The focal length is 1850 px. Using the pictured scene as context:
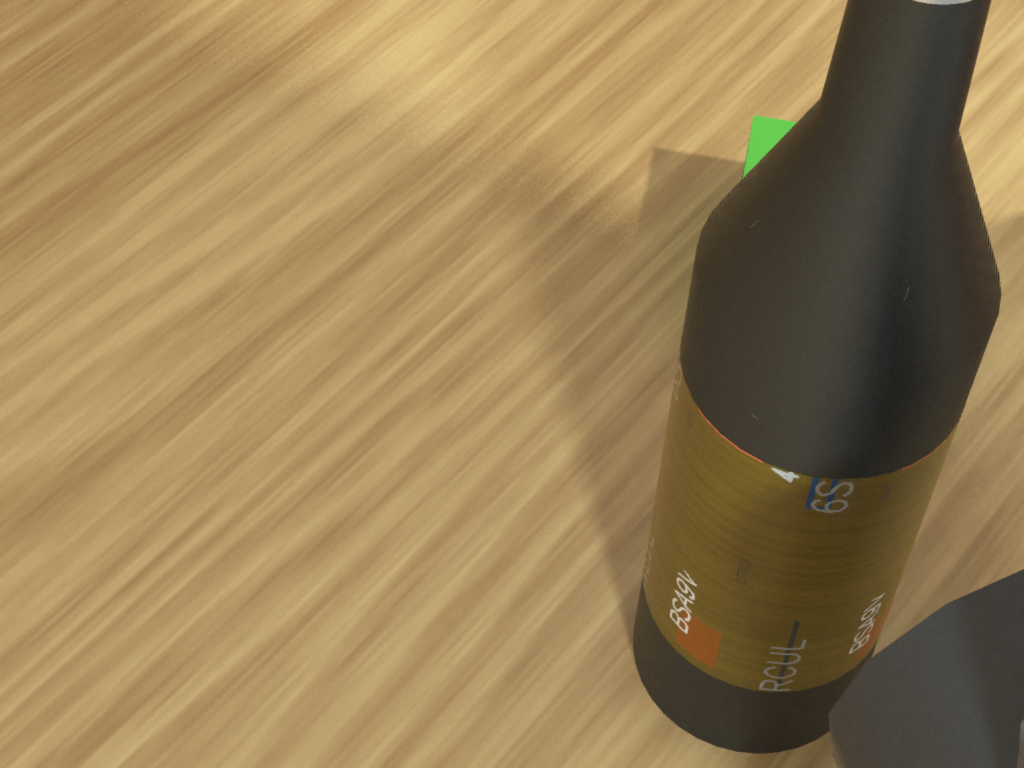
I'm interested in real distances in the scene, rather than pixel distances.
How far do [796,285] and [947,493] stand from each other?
0.242 meters

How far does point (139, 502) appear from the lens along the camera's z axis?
635mm

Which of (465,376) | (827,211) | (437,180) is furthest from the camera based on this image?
(437,180)

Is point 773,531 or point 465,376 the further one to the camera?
point 465,376

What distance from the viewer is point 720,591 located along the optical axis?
52.1 centimetres

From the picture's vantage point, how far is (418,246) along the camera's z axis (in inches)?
28.04

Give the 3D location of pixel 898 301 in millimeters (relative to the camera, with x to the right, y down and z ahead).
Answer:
(89, -19, 427)

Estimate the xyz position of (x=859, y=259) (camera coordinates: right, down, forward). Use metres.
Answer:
(0.079, -0.028, 0.422)

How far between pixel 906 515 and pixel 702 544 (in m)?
0.056

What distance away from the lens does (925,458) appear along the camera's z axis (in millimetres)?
472

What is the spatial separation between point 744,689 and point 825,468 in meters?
0.115

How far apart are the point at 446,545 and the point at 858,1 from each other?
291 millimetres

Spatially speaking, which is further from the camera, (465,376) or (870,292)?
(465,376)

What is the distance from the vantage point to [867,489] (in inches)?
18.55

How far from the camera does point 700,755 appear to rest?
1.913ft

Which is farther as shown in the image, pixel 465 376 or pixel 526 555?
pixel 465 376

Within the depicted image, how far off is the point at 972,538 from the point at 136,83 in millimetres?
381

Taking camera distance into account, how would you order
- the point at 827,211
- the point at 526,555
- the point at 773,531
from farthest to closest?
the point at 526,555 → the point at 773,531 → the point at 827,211

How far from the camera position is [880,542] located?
49.7cm

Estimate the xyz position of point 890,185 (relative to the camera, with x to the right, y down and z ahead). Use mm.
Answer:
(84, -44, 413)

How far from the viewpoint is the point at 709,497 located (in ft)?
1.625

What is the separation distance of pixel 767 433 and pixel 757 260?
1.87 inches

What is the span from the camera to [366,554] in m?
0.625
